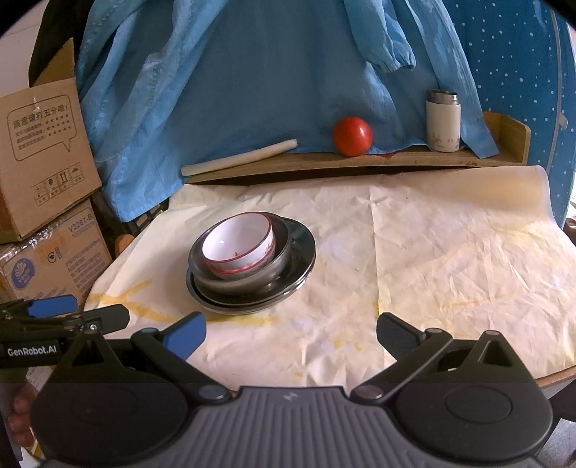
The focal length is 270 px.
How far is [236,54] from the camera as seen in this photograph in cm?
39.0

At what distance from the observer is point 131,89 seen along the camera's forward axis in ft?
0.976

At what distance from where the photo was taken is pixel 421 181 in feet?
1.401

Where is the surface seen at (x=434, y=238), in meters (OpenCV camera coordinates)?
(0.198, -0.014, 0.334)

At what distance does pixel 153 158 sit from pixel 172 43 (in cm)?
24.6

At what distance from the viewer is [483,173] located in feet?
1.197

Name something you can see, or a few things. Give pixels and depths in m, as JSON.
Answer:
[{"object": "steel bowl", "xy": [252, 279], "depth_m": 0.265}, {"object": "white roll", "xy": [239, 162], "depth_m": 0.484}, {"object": "red ball", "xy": [352, 135], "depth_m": 0.402}, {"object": "white flask", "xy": [443, 120], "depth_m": 0.368}, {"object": "wooden shelf", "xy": [360, 162], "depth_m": 0.423}]

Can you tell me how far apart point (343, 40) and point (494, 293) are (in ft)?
1.379

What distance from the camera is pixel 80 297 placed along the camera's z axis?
322mm

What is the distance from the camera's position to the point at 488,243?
0.301m

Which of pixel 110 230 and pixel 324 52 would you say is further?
pixel 110 230

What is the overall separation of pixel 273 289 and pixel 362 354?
112 millimetres

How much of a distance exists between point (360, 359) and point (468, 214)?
303 mm

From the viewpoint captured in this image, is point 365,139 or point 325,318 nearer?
point 325,318

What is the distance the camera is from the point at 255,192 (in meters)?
0.518

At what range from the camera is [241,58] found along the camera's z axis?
394 millimetres

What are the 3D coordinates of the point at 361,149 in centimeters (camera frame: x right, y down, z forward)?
(11.6, -16.5, 41.5)

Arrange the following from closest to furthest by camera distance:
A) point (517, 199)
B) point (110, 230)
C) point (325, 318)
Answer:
point (325, 318) → point (517, 199) → point (110, 230)
